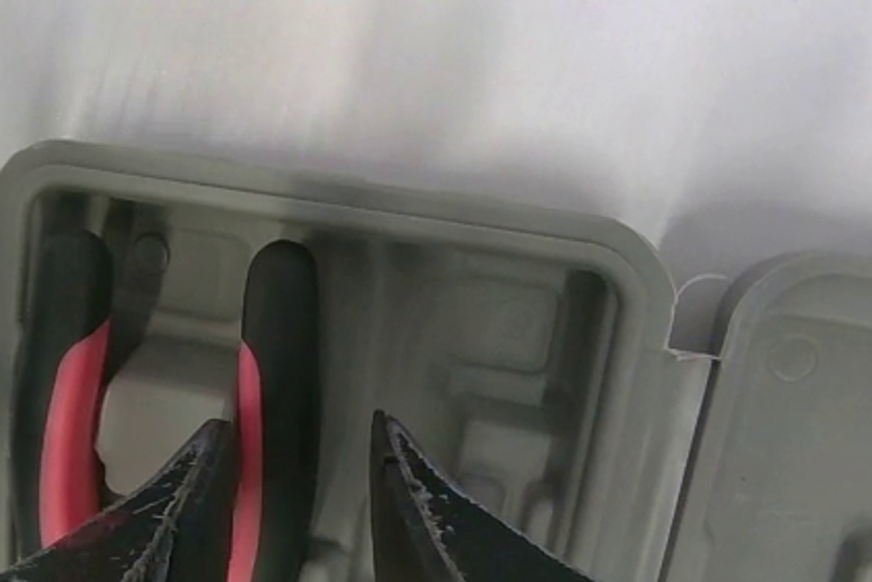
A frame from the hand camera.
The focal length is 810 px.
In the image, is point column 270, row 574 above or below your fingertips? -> below
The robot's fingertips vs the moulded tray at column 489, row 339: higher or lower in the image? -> lower
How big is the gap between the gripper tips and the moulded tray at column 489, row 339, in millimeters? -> 40 mm
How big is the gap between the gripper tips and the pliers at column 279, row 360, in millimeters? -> 15 mm
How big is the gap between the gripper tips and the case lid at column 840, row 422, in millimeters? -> 97 mm
